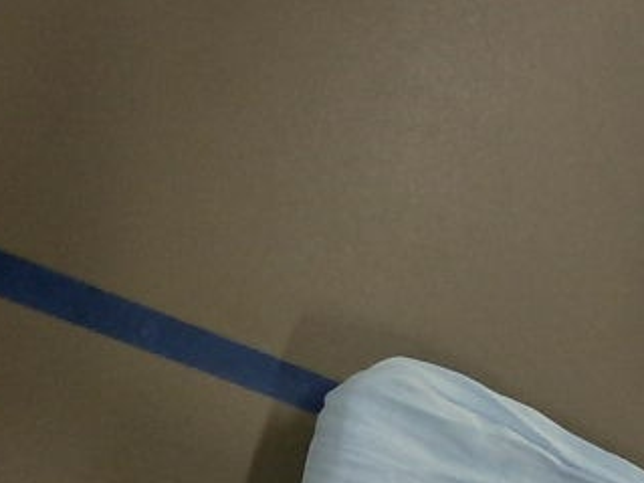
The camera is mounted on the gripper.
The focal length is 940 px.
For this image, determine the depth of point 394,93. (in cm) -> 26.7
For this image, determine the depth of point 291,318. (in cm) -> 24.3
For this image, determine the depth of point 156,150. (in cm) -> 23.6
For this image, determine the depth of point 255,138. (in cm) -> 24.7
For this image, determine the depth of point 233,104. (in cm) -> 24.7
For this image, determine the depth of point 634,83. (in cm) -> 30.3
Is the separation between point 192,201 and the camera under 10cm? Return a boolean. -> False
